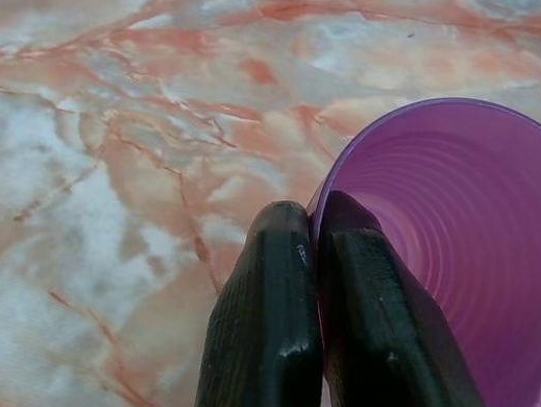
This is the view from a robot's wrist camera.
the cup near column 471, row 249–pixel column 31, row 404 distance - 162mm
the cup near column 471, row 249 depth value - 134mm
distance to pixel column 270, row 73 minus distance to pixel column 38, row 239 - 83mm
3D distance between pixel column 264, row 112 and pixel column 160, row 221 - 94mm
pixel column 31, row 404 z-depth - 156mm
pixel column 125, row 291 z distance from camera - 182mm
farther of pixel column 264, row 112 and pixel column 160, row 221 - pixel column 264, row 112
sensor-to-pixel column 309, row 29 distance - 309mm
